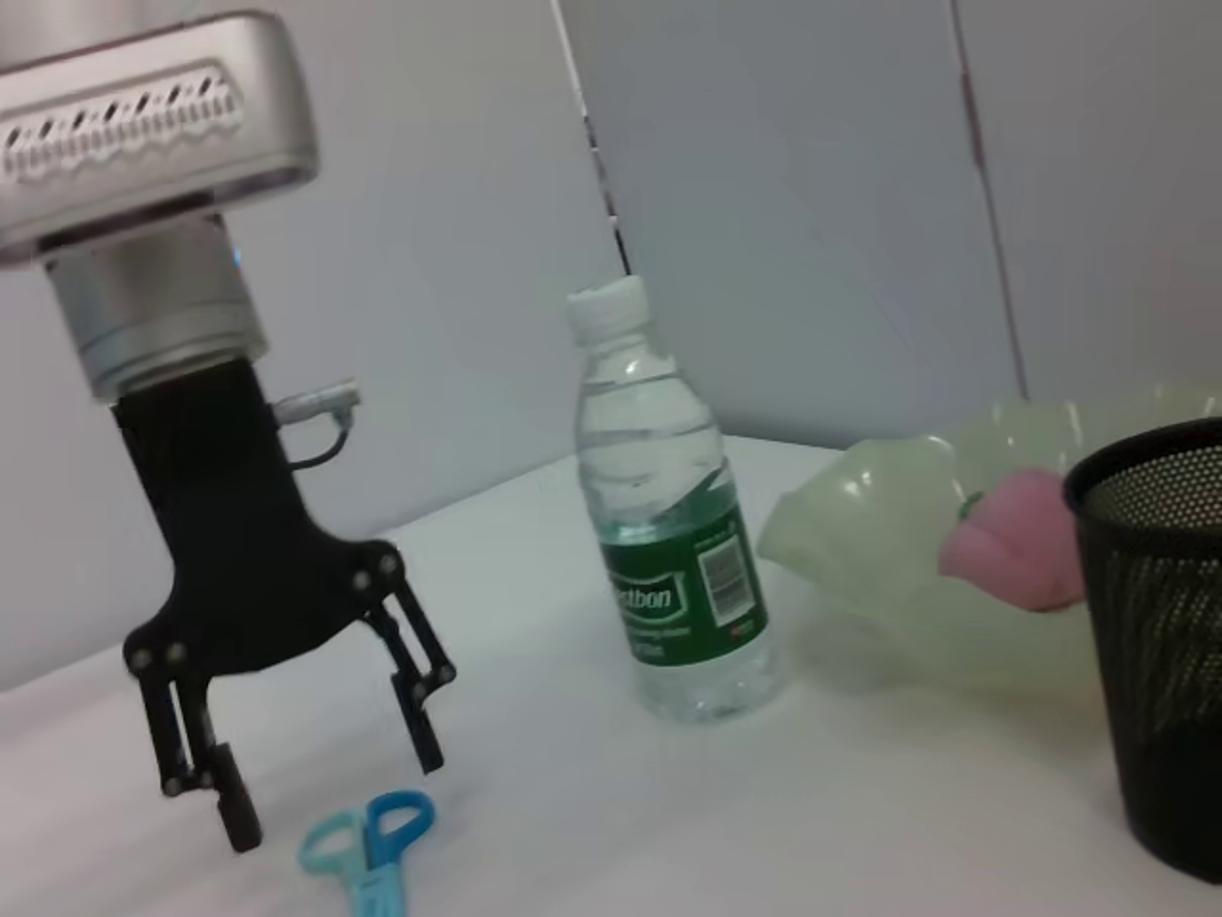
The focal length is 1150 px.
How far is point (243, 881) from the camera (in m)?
0.453
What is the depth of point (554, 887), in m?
0.393
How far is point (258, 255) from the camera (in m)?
0.834
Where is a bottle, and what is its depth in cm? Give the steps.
Location: (671, 554)
Opposite edges: (599, 290), (727, 714)
Span in pixels = √((727 − 599)² + (714 − 290)²) = 443 px
Real span ≈ 17.6 cm
Distance = focal length × real span / span in pixels = 1150 × 17.6 / 443 = 45.7 cm
